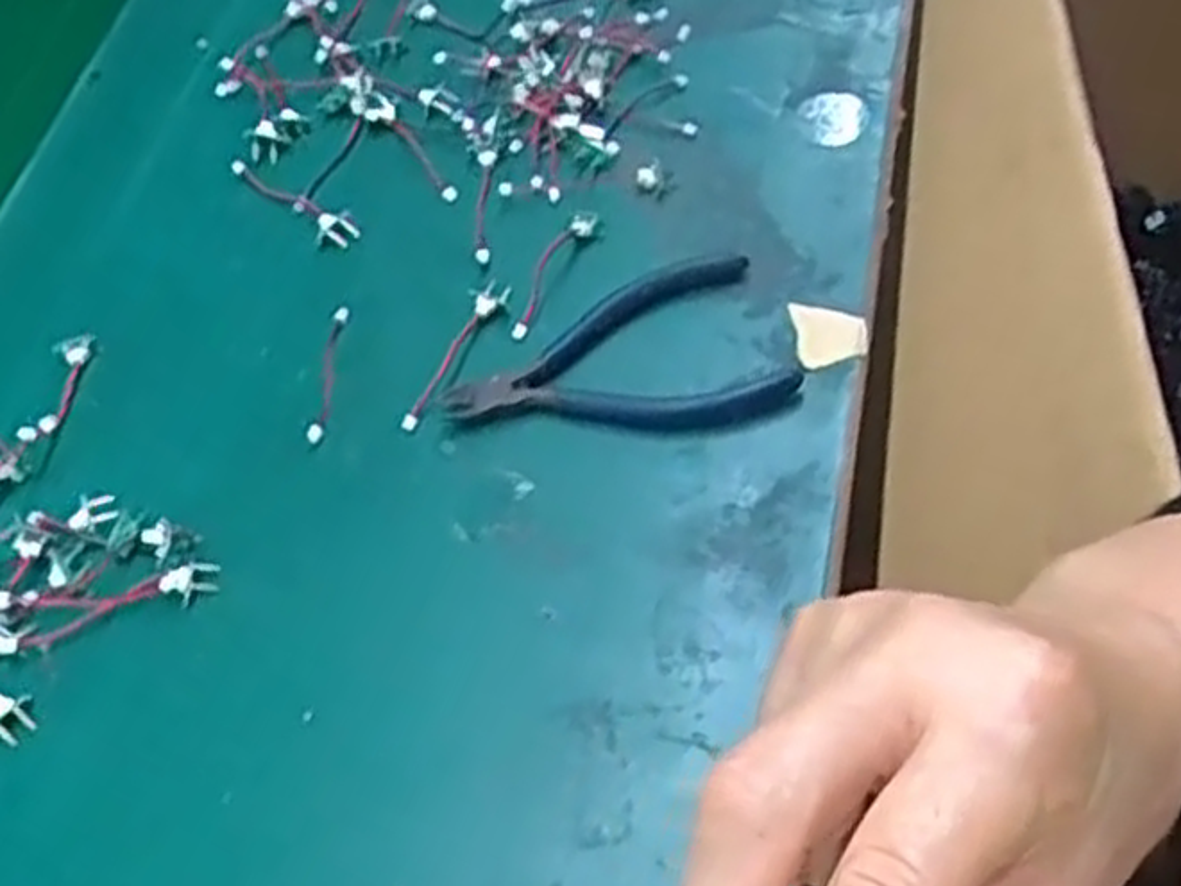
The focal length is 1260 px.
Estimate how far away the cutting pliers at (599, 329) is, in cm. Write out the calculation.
Edge pixels: (445, 410), (802, 372)
True size parallel to the image plane ≈ 12.0 cm
Size in pixels = √((802 − 445)² + (410 − 372)²) = 359 px
Distance from the camera = focal length × true size / size in pixels = 1260 × 12.0 / 359 = 42.1 cm
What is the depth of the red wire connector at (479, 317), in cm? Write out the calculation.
Edge pixels: (506, 286), (400, 429)
True size parallel to the image plane ≈ 6.2 cm
Size in pixels = √((506 − 400)² + (429 − 286)²) = 178 px
Distance from the camera = focal length × true size / size in pixels = 1260 × 6.2 / 178 = 43.9 cm
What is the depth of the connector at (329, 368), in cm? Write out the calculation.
Edge pixels: (344, 305), (312, 446)
True size parallel to the image plane ≈ 5.0 cm
Size in pixels = √((344 − 312)² + (446 − 305)²) = 145 px
Distance from the camera = focal length × true size / size in pixels = 1260 × 5.0 / 145 = 43.4 cm
